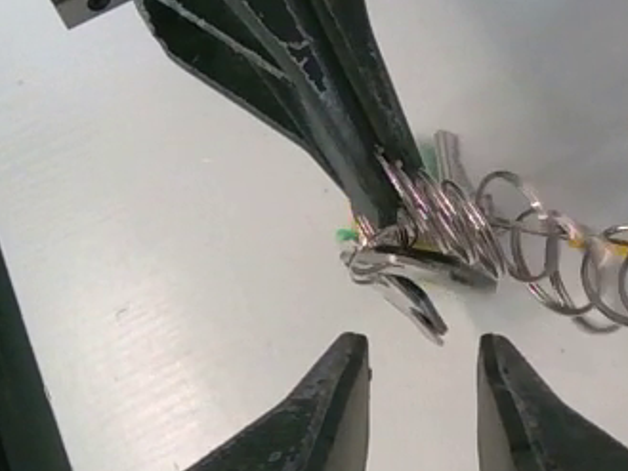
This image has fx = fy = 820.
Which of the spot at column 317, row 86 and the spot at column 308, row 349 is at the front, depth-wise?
spot at column 317, row 86

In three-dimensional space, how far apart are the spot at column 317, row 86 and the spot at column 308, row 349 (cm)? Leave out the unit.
16.2

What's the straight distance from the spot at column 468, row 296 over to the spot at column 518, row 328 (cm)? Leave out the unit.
2.2

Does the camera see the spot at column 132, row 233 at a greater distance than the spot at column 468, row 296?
yep

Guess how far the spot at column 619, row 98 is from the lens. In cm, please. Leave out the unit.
30.7

